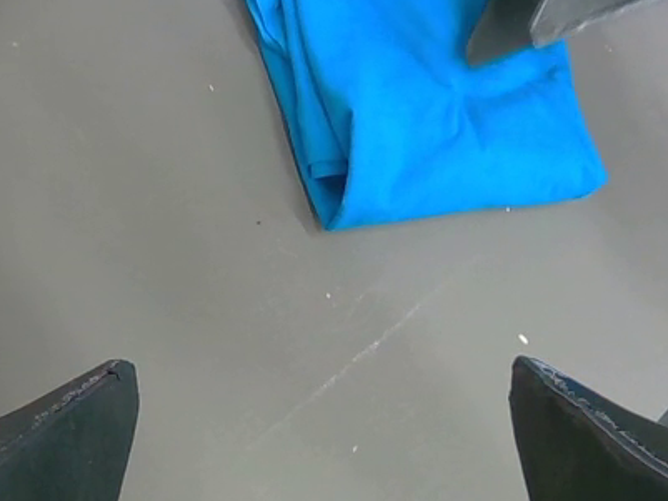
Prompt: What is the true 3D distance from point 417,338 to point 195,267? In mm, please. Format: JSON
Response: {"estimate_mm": 147}

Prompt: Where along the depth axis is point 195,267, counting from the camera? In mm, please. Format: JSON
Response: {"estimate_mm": 372}

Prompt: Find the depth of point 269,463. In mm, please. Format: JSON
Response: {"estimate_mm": 366}

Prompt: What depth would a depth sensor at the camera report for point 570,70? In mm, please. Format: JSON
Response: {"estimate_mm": 477}

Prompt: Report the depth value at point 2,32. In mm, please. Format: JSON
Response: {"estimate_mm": 357}

